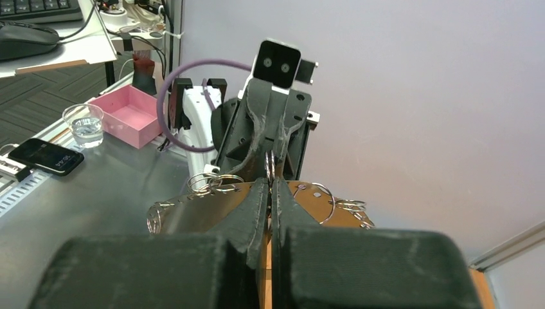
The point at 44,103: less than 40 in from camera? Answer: No
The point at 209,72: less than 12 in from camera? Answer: No
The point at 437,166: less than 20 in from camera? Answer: No
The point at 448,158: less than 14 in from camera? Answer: No
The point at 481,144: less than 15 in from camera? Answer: No
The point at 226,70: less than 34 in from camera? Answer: Yes
